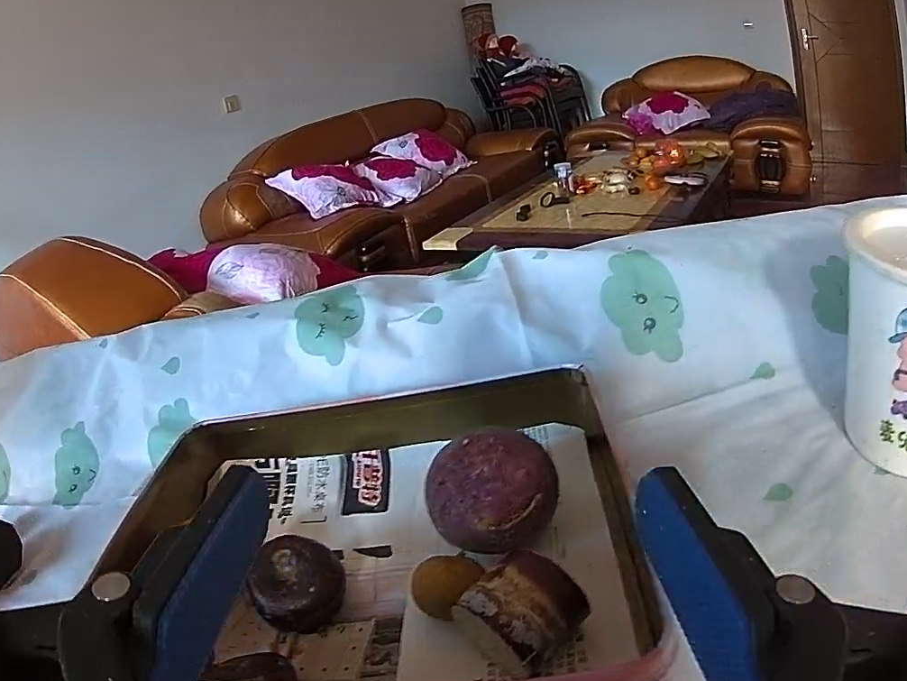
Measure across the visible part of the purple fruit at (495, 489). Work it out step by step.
Actual size ~ 4.8 cm
Endpoints: (429, 516), (554, 466)
Size in the image = sqrt((554 - 429)**2 + (516 - 466)**2) = 135 px
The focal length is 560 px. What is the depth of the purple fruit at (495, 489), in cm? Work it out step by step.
Depth = focal length * actual size / size in the image = 560 * 4.8 / 135 = 19.9 cm
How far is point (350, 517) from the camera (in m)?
0.240
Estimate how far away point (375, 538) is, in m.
0.226
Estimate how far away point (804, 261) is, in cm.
27.0
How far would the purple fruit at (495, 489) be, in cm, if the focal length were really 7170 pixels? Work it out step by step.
Depth = focal length * actual size / size in the image = 7170 * 4.8 / 135 = 254.9 cm
